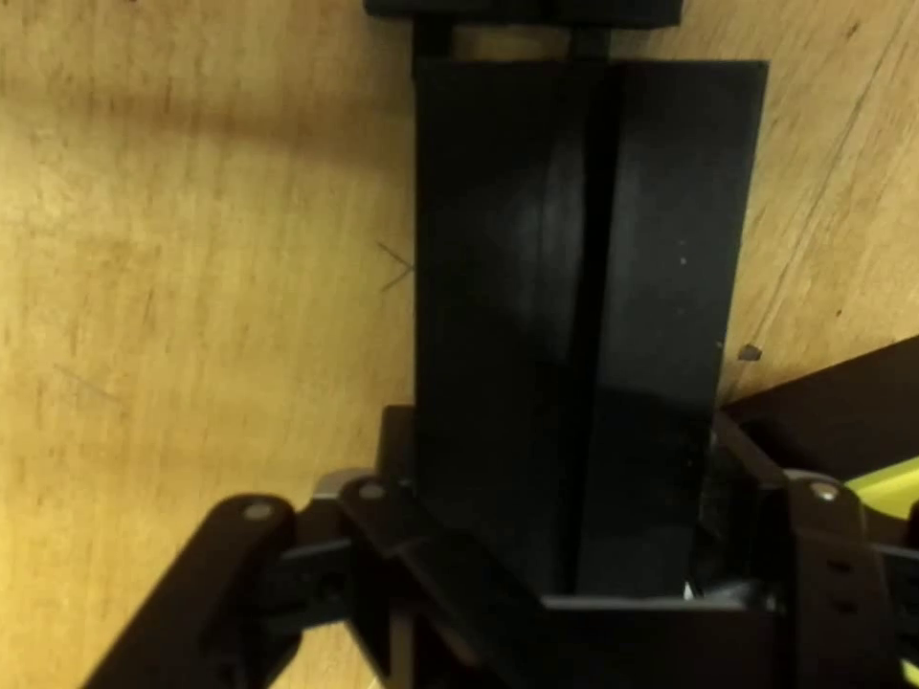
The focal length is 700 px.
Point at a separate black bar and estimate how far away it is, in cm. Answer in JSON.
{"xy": [690, 101], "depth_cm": 12.6}
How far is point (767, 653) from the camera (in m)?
0.087
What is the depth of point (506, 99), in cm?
12.8
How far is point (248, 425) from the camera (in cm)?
18.3
